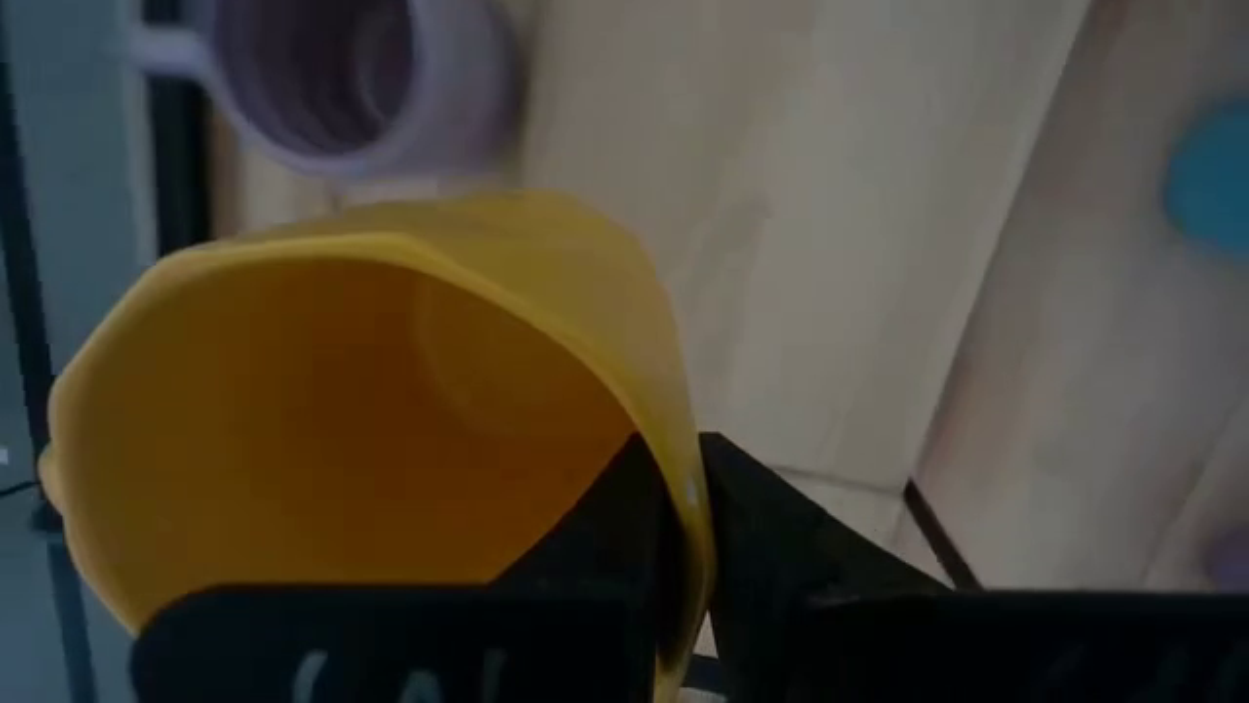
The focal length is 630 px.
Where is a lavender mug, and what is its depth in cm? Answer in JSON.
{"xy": [365, 86], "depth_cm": 26.9}
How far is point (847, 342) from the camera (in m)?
0.266
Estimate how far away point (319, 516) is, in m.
0.123
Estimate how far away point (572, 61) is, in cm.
23.9
